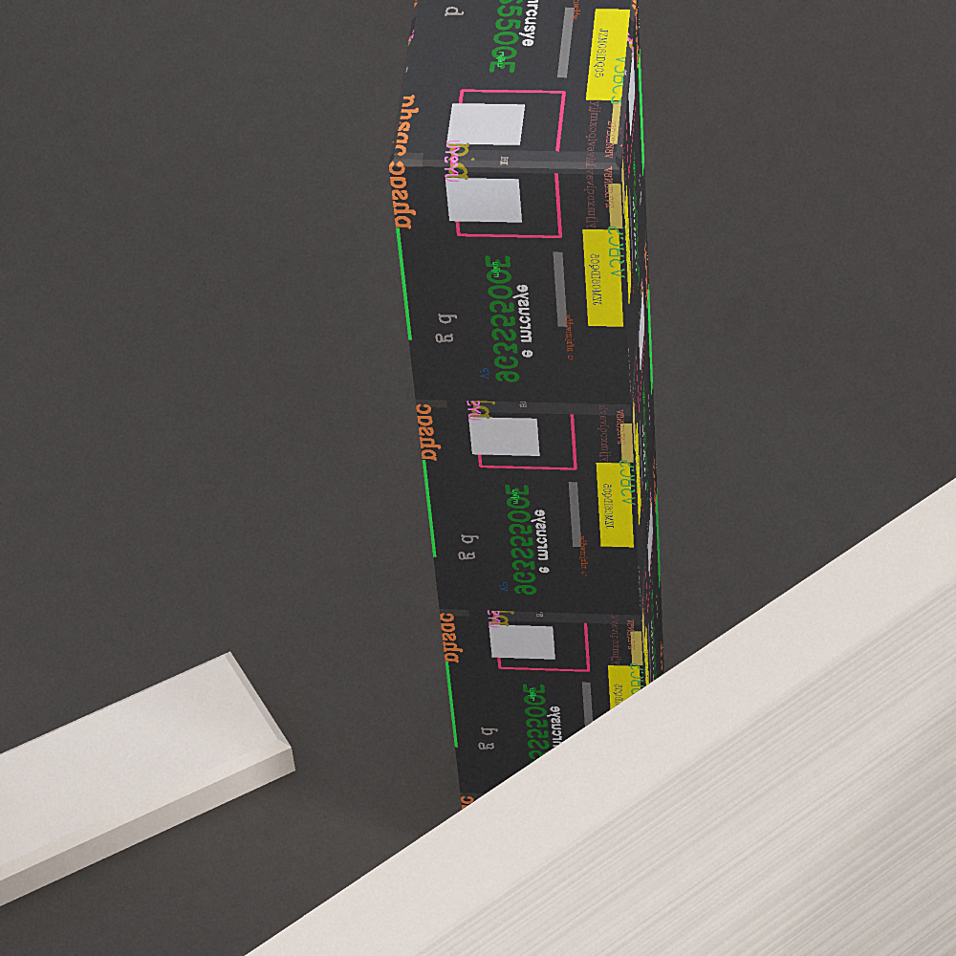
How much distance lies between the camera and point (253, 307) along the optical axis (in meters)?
0.825

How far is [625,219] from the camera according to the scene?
581 millimetres

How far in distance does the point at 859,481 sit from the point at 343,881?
6.05 inches

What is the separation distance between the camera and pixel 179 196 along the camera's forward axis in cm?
85.2

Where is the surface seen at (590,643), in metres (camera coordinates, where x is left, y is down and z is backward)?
(-0.021, 0.031, -0.658)

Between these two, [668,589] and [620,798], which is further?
[668,589]

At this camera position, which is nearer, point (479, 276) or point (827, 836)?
point (827, 836)

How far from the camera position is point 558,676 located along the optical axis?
66.6cm

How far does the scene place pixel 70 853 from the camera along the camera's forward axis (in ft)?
2.332

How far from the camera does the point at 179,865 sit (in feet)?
2.353

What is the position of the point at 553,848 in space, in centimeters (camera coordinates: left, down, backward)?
(-1.0, 4.7, -44.1)

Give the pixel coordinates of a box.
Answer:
(531, 364)

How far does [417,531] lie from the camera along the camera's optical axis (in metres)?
0.774

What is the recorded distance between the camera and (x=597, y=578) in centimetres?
64.3

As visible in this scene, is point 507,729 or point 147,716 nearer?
point 507,729

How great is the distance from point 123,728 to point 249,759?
0.092 feet

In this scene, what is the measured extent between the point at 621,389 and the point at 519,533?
0.145ft

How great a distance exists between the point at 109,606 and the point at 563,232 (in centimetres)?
22.3
